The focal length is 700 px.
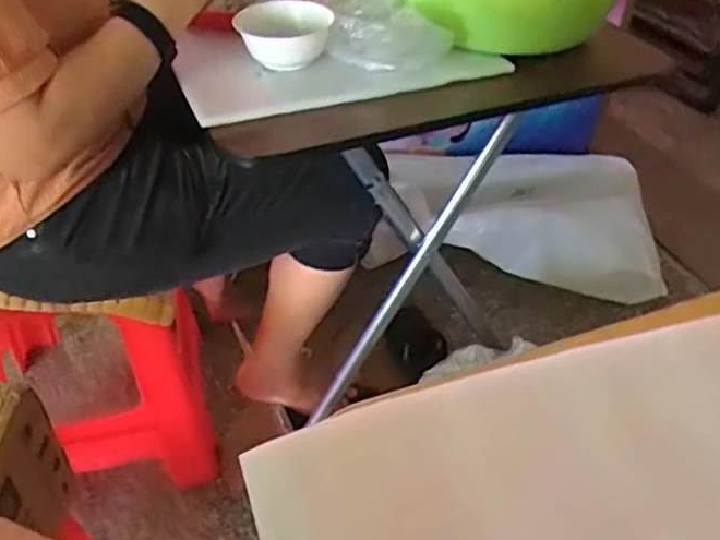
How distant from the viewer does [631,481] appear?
38.9 cm

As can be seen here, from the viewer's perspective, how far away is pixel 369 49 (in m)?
0.79

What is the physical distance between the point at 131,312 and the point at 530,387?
67.2 centimetres

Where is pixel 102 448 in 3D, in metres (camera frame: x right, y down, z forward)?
(-0.396, 0.275, 1.071)

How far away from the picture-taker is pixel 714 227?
7.212ft

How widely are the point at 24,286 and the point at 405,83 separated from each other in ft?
1.71

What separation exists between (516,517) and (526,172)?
1372 mm

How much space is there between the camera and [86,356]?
147.7 centimetres

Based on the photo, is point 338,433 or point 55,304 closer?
point 338,433

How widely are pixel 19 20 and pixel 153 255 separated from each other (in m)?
0.30

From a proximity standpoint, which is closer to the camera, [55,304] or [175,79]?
[175,79]

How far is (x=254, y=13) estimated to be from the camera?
80.8 centimetres

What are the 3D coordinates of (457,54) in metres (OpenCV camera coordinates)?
(0.116, -0.257, 0.827)

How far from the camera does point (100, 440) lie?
3.473 ft

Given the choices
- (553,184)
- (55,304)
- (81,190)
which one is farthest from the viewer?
(553,184)

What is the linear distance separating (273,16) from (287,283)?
1.230 feet

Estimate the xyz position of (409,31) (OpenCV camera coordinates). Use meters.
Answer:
(0.057, -0.273, 0.794)

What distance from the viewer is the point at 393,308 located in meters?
1.05

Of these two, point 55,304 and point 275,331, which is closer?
point 55,304

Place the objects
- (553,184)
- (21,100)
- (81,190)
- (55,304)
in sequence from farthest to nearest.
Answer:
(553,184) > (55,304) > (81,190) > (21,100)

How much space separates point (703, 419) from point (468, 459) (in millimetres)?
132

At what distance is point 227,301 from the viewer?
4.493ft

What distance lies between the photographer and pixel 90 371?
1.48m
